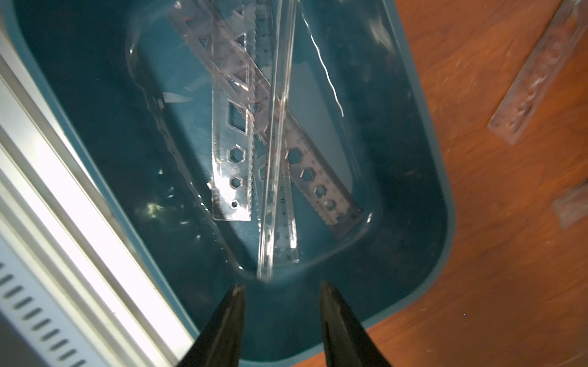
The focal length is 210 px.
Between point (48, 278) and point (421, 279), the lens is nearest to point (421, 279).
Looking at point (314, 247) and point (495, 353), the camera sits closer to point (314, 247).
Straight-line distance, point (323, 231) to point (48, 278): 8.7 inches.
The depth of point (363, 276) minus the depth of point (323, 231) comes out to -1.1 inches.
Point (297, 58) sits 6.1 inches from the camera.
